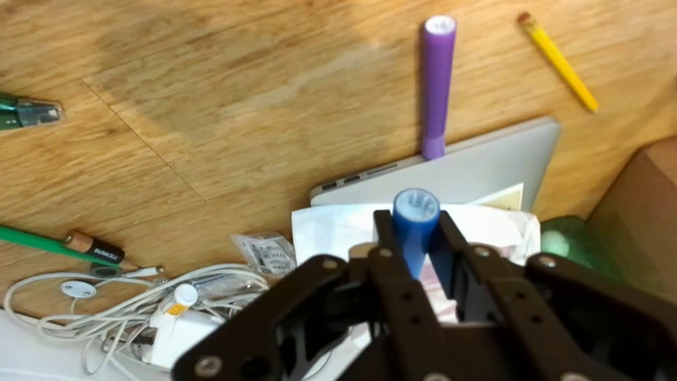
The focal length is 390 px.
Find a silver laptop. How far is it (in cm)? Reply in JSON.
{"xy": [492, 164], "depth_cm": 33.4}
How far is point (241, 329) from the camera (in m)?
0.092
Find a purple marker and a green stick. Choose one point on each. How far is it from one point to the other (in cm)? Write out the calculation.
Purple marker: at (438, 87), depth ≈ 24.7 cm
Green stick: at (37, 239), depth ≈ 31.1 cm
Gap in the image plane ≈ 32.3 cm
Depth gap = 31.1 - 24.7 = 6.4 cm
Total distance = √(gap in the image plane² + depth gap²) = √(32.3² + 6.4²) = 32.9 cm
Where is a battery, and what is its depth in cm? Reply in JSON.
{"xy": [95, 248], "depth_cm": 32.7}
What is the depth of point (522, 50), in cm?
25.5
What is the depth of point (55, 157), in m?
0.253
